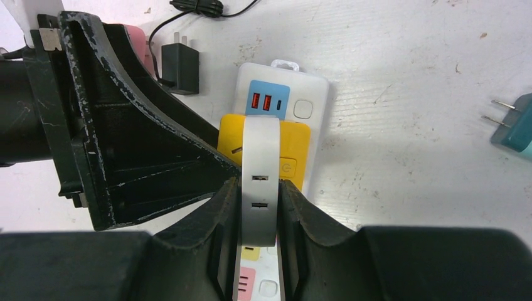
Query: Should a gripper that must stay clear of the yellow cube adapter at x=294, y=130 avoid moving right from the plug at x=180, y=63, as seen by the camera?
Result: Yes.
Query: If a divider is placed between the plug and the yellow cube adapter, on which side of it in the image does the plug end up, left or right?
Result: Left.
